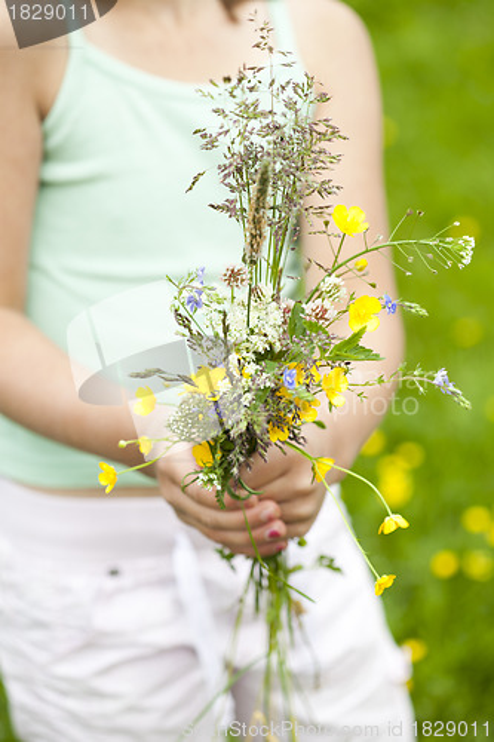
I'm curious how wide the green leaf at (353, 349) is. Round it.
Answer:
2 cm
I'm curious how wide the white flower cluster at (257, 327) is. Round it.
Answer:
5 cm
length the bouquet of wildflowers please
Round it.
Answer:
49 cm
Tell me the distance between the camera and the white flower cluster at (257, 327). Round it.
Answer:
97 cm
